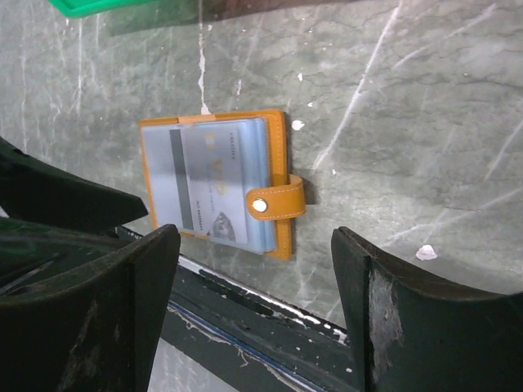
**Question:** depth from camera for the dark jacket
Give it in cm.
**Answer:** not in view

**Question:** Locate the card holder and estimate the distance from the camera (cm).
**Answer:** <214, 184>, 24.2 cm

